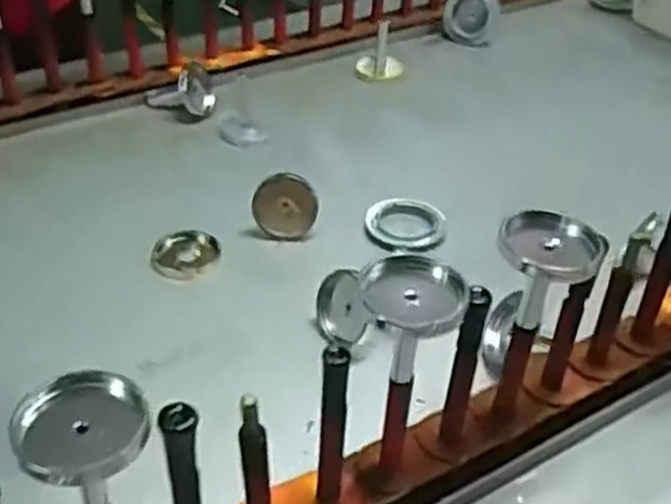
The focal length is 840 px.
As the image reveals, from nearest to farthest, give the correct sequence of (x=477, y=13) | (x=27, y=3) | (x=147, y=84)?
(x=27, y=3), (x=147, y=84), (x=477, y=13)

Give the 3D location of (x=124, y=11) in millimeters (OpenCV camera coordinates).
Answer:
(-250, -286, 996)

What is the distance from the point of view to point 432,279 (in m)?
0.49

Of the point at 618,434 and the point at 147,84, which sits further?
the point at 147,84

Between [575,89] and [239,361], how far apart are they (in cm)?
62.0

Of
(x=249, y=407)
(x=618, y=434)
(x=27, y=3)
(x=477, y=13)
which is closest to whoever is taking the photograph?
(x=249, y=407)

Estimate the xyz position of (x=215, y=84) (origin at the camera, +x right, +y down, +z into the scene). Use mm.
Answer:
(-151, -210, 1056)

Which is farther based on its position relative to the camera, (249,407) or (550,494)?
(550,494)

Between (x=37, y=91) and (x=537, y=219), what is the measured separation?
0.69 metres

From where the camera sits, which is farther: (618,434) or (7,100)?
(7,100)

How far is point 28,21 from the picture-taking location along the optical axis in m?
0.95

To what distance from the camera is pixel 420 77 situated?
1.13 m

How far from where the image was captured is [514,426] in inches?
24.32

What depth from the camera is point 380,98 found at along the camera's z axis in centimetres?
108.6

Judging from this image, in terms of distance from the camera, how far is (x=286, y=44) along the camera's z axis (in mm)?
1128

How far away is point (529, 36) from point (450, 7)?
0.13m

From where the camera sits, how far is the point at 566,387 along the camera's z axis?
65.5cm

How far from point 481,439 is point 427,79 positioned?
2.081ft

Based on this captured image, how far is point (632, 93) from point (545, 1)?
31.7 cm

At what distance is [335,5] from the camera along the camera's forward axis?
1142mm

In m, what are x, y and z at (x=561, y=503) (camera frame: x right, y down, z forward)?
(0.161, 0.180, 0.601)

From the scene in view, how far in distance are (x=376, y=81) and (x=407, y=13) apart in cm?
15.1

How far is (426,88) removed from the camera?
1.11 m
